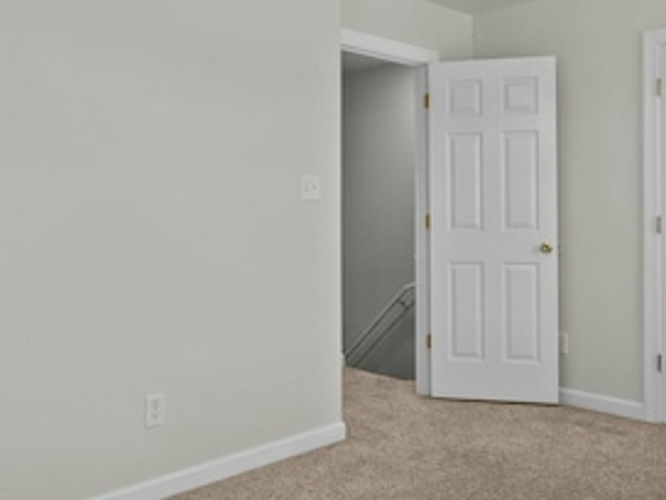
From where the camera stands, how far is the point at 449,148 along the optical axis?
4.26 metres

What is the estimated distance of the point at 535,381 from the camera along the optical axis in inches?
164

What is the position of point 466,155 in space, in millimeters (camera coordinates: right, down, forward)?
(814, -569, 4234)

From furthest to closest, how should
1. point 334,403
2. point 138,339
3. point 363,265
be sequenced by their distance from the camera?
point 363,265
point 334,403
point 138,339

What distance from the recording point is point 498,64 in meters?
4.10

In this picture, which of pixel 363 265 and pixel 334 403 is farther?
pixel 363 265

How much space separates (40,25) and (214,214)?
982mm

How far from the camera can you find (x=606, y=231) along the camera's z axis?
12.9 ft

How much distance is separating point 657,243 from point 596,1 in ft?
4.62

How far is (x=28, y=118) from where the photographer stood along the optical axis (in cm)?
264

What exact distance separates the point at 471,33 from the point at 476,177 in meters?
1.02

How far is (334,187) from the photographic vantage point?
143 inches

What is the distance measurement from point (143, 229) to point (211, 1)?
1014 mm

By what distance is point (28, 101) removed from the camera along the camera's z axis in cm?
263

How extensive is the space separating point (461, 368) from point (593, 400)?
781 millimetres

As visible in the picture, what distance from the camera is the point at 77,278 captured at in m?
2.78

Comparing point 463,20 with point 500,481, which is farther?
point 463,20

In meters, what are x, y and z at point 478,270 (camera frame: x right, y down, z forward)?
(0.89, 0.12, 4.27)

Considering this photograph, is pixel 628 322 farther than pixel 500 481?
Yes

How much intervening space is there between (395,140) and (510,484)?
348cm

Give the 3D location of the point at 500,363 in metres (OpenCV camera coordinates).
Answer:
(1.01, 0.67, 4.24)

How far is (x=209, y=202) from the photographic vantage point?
3.15 m

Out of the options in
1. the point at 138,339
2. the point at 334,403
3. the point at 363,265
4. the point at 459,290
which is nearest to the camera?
the point at 138,339
